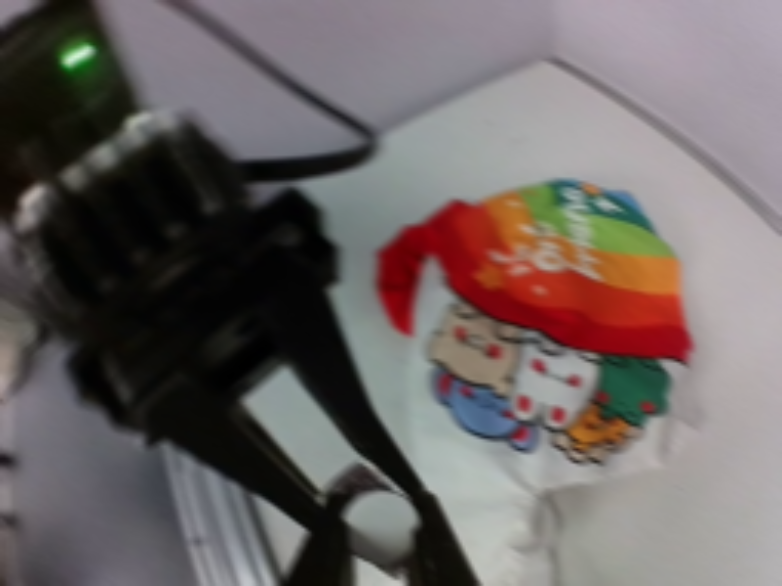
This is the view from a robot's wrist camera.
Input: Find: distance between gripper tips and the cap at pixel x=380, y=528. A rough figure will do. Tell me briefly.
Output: About 13mm straight-line.
